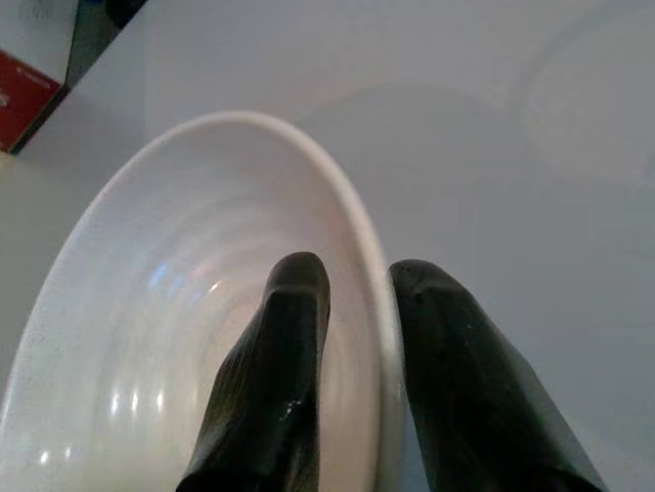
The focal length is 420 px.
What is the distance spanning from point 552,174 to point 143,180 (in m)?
0.139

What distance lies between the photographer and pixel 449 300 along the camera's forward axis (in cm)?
7.2

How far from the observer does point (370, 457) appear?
0.250ft

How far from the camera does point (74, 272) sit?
168mm

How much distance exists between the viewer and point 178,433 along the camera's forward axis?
0.161 meters

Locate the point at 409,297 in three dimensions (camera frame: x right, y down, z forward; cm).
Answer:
(1.5, 1.1, 7.7)

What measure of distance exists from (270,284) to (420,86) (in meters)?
0.113

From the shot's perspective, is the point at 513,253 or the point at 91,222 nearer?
the point at 513,253

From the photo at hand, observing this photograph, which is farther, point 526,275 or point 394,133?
point 394,133

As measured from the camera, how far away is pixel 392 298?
0.261ft

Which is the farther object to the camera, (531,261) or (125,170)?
(125,170)

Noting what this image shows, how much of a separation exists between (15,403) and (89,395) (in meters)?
0.025

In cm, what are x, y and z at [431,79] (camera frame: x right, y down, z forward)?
(3.9, -6.1, 15.7)

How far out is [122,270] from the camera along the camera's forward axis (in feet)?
0.557

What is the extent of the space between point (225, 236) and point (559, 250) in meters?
0.113

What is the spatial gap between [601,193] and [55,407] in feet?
0.669

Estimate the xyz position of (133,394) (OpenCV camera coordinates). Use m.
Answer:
(-0.079, 0.062, 0.168)

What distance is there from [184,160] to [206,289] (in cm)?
5.3

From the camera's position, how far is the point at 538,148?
12.6 centimetres

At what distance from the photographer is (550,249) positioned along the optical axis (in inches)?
4.53

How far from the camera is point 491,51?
0.147m
